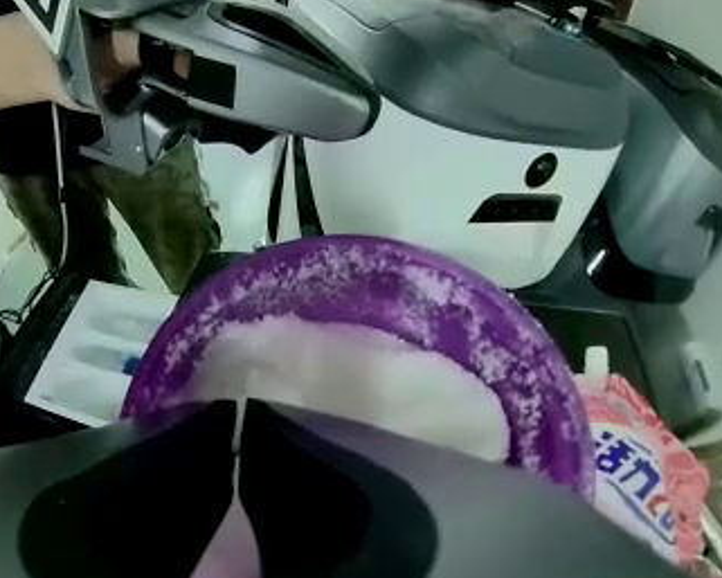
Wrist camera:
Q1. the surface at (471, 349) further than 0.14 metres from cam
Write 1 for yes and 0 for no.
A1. 1

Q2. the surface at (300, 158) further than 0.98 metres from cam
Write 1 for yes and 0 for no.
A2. 0

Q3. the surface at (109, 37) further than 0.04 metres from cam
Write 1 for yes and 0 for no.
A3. 1

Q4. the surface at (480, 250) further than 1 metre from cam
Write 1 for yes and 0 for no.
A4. 0

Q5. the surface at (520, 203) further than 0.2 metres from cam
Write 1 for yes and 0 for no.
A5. 1

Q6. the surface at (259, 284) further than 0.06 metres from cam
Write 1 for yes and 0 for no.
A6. 1

